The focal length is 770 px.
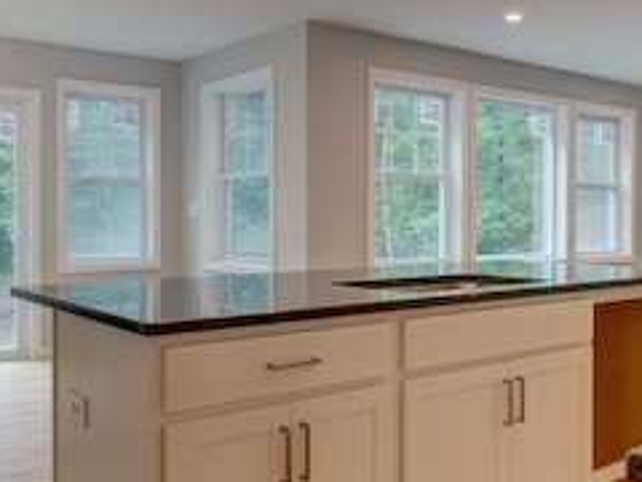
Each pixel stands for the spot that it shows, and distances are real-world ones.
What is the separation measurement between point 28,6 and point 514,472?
418 cm

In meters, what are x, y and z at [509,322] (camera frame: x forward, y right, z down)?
(2.37, 0.59, 0.25)

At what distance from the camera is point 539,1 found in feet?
15.6

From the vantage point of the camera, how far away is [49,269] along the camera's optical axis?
5975 mm

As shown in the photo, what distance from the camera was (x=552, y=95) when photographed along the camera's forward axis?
6989 mm

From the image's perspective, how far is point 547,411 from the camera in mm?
2526

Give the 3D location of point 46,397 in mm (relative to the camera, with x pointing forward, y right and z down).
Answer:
(4668, -1653, 946)

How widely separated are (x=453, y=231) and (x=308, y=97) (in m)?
1.78

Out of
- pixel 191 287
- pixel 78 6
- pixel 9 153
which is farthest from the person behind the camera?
pixel 9 153

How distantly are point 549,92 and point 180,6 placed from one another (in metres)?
3.61

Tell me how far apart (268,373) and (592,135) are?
21.9ft

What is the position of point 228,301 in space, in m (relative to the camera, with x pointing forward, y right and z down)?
(1.97, -0.23, 0.15)

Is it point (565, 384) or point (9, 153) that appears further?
point (9, 153)

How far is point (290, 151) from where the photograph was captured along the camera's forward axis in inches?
215

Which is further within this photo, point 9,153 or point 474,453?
point 9,153

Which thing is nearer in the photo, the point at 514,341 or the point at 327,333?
the point at 327,333

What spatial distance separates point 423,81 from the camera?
595 cm

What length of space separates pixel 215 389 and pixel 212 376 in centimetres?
3

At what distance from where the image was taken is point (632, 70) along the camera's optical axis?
7018mm

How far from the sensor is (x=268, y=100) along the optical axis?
18.6 feet

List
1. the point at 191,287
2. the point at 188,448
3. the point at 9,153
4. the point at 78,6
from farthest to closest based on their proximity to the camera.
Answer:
the point at 9,153 > the point at 78,6 > the point at 191,287 > the point at 188,448

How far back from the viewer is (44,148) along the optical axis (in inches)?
234

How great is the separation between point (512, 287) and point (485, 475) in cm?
58
